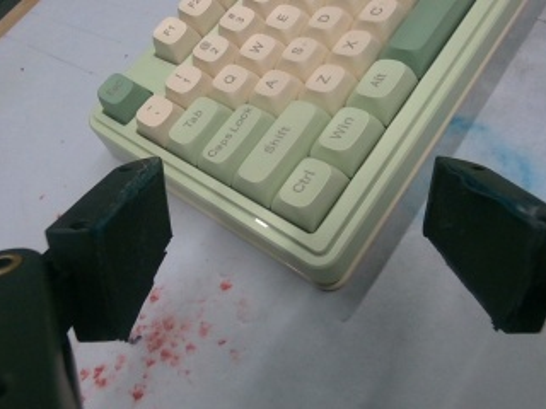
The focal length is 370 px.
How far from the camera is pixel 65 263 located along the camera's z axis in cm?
7.3

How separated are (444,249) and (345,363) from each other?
50 millimetres

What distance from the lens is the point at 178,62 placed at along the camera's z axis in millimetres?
175

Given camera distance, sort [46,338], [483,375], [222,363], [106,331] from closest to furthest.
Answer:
[46,338], [106,331], [483,375], [222,363]

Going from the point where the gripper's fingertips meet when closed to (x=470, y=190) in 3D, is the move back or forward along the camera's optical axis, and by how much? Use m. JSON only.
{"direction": "back", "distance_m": 0.022}

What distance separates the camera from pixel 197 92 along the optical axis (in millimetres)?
157

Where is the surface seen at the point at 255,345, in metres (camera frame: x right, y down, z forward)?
(-0.006, 0.050, 0.131)

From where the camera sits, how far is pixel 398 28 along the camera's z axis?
0.144 m

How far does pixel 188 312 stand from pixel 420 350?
85 millimetres

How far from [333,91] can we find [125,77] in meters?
0.095

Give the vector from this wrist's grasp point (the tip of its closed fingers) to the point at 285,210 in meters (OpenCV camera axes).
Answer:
(-0.002, 0.006, 0.015)

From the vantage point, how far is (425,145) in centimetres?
13.5

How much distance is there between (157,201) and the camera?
0.098 m

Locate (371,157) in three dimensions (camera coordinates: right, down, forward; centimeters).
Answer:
(3.3, -1.6, 12.5)

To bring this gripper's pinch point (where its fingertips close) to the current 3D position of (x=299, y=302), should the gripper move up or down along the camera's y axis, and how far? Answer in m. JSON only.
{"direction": "down", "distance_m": 0.040}

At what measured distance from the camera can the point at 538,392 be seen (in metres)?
0.099

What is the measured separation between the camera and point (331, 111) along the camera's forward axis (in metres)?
0.136

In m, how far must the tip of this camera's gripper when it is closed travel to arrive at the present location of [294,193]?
0.013

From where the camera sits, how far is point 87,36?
11.02 inches

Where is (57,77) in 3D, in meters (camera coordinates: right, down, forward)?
(-0.155, -0.091, 0.267)

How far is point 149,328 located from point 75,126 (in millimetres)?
147

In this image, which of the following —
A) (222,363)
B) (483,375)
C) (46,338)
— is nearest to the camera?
(46,338)

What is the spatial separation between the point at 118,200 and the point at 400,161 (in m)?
0.089

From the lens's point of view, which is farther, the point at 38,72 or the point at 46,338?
the point at 38,72

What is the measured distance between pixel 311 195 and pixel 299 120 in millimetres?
31

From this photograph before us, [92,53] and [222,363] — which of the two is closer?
[222,363]

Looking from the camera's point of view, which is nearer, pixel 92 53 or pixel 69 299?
pixel 69 299
